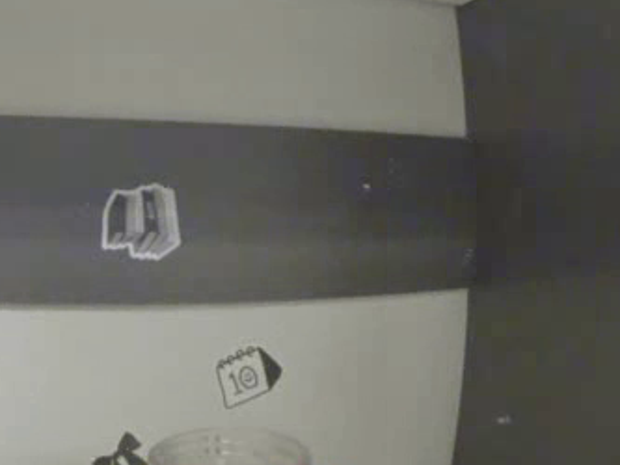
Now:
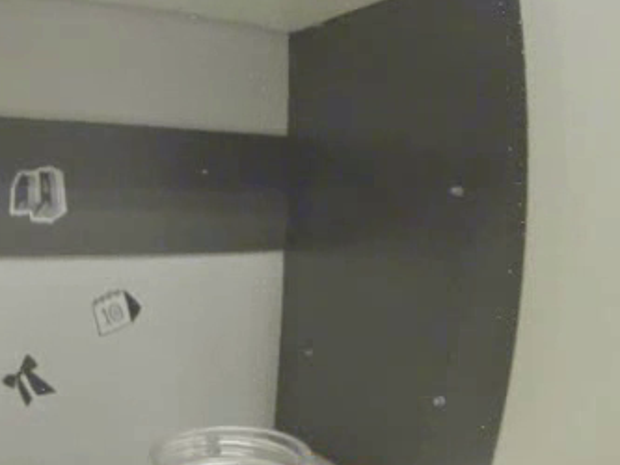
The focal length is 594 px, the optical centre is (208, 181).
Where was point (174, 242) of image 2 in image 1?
[327, 283]
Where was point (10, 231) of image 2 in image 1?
[102, 270]
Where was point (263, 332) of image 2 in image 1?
[443, 399]
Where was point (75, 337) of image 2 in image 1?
[192, 409]
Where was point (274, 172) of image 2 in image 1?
[453, 186]
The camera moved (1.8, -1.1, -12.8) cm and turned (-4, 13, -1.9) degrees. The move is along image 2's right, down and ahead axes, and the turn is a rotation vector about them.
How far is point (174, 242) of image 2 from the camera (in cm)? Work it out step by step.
Match in image 1: (327, 283)
Lens distortion: too large to triangulate
Depth ~ 50.1 cm
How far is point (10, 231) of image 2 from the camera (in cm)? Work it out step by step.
Match in image 1: (102, 270)
Lens distortion: too large to triangulate
Depth ~ 44.3 cm
